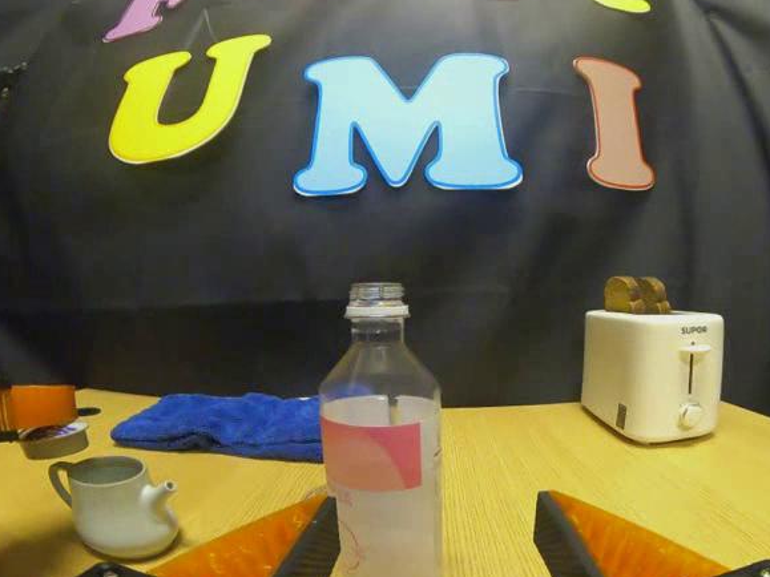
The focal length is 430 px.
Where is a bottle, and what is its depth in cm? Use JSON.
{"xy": [377, 390], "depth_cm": 17.7}
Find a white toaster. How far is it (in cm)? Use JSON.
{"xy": [649, 352], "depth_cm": 40.4}
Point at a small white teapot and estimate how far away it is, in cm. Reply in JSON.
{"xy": [123, 516], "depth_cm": 17.6}
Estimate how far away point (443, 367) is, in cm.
65.4
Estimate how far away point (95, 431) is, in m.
0.44
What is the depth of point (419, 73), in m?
0.63
